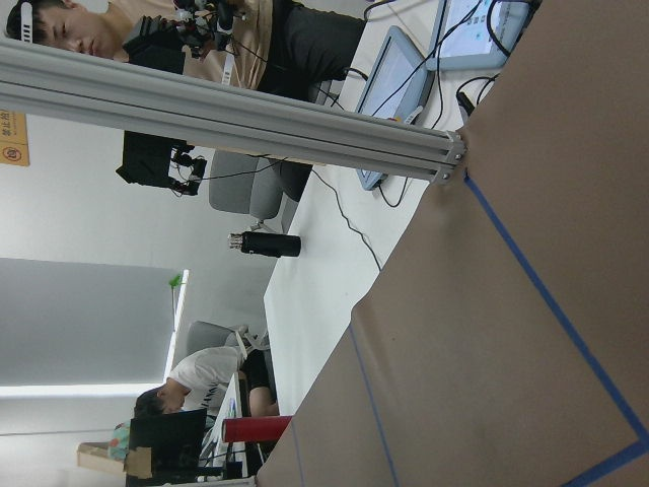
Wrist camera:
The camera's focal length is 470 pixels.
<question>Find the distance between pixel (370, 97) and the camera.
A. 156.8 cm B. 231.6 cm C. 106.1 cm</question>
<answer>C</answer>
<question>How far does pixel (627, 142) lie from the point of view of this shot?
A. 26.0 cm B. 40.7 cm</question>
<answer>B</answer>
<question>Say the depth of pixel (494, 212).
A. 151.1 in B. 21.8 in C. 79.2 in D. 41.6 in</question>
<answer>B</answer>
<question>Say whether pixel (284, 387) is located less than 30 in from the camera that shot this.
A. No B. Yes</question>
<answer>A</answer>
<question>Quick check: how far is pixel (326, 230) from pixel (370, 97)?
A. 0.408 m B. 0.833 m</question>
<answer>A</answer>
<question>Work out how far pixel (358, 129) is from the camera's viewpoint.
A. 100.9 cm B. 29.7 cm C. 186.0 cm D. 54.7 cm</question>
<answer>D</answer>
